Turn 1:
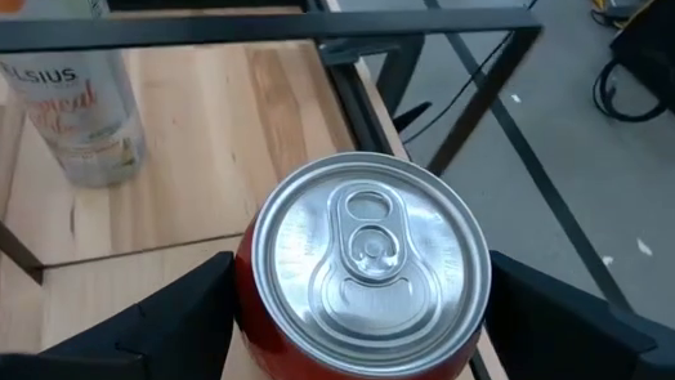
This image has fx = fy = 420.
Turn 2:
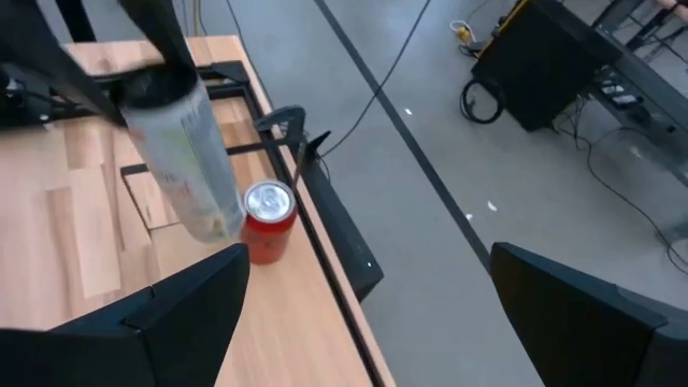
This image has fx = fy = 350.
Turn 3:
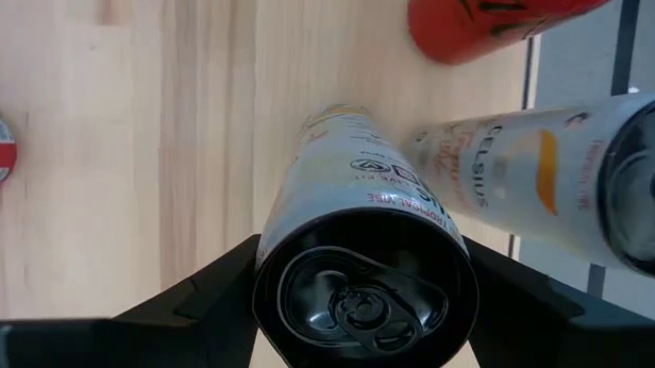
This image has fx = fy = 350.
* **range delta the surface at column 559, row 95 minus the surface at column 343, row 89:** 41in
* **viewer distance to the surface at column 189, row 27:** 10in
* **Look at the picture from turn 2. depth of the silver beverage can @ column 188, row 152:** 9in
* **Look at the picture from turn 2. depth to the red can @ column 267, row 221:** 15in
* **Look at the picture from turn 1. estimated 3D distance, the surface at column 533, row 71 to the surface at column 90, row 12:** 80in
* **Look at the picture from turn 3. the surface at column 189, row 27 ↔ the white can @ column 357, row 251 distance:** 10in
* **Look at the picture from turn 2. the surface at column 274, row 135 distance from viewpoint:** 25in
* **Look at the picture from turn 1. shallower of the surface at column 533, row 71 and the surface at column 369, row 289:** the surface at column 369, row 289
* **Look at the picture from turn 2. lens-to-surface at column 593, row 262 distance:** 73in
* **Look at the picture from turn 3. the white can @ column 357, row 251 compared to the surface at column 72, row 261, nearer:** the white can @ column 357, row 251
